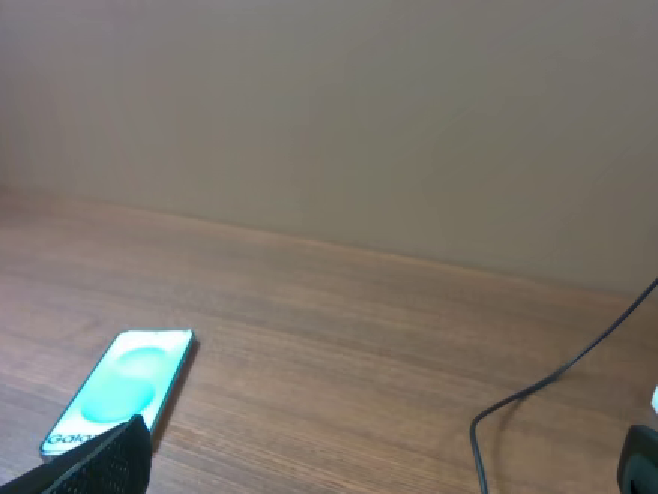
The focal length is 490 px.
At what distance from the camera does the phone appear? -> 0.374 meters
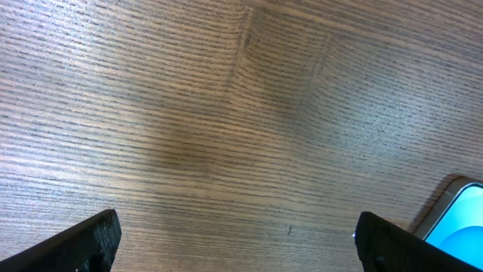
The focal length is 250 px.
At what distance from the camera does the phone appear? -> 0.155 meters
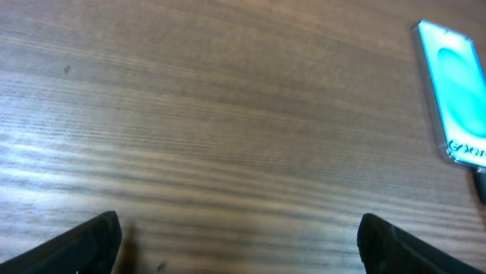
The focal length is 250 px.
At what distance from the camera does the phone appear? -> 0.218 meters
